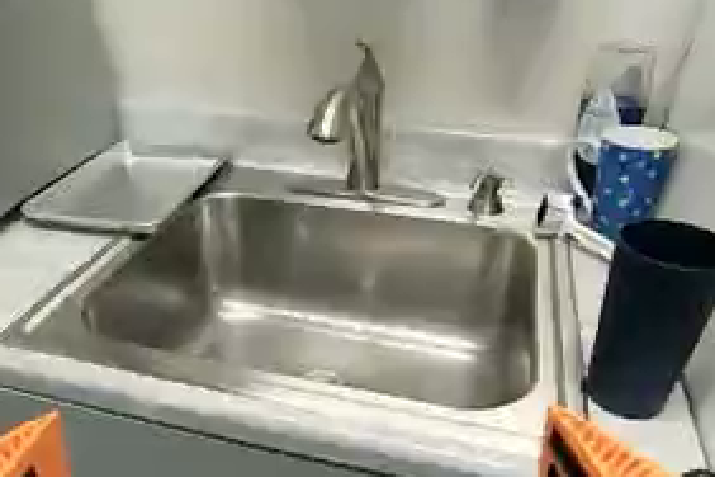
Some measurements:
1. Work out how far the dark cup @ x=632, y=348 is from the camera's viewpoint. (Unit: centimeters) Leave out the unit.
52.5
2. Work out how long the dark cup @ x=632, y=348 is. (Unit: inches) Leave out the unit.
7.0
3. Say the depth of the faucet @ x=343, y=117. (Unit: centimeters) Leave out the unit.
72.4
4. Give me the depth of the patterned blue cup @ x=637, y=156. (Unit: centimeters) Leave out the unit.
75.0
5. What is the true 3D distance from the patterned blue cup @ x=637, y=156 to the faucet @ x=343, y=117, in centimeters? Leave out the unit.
37.2
